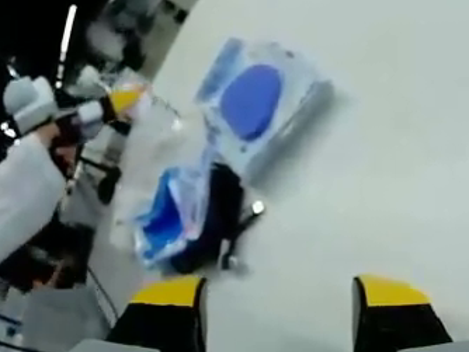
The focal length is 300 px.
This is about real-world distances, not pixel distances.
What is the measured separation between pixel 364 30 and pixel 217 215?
0.199 metres

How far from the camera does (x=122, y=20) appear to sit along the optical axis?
385.6 cm

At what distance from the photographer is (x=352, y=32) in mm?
222

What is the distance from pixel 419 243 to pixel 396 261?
15 millimetres

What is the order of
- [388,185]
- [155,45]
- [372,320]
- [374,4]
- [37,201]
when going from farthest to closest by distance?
[155,45]
[37,201]
[374,4]
[388,185]
[372,320]

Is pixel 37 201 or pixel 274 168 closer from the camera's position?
pixel 274 168

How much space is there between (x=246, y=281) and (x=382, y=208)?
0.386 feet

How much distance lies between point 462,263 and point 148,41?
474.1 cm

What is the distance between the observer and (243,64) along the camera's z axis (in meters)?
0.333

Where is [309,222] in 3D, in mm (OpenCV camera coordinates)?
(49, 31, 192)

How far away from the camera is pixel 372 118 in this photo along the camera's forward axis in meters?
0.177

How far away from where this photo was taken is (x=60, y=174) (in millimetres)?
353

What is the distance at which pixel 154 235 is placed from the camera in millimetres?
318

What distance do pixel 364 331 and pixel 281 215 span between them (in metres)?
0.139

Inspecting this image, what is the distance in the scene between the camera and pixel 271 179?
239 millimetres

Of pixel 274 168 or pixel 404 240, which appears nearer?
pixel 404 240

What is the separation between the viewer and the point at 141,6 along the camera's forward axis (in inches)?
147.63

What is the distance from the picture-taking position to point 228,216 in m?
0.243

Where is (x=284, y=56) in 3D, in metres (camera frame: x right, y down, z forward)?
(0.047, -0.115, 0.268)

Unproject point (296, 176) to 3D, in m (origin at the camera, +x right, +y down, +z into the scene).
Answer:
(0.046, 0.000, 0.217)

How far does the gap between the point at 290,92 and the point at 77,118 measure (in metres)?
0.275

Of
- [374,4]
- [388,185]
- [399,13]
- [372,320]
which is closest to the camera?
[372,320]

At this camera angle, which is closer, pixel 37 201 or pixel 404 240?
pixel 404 240
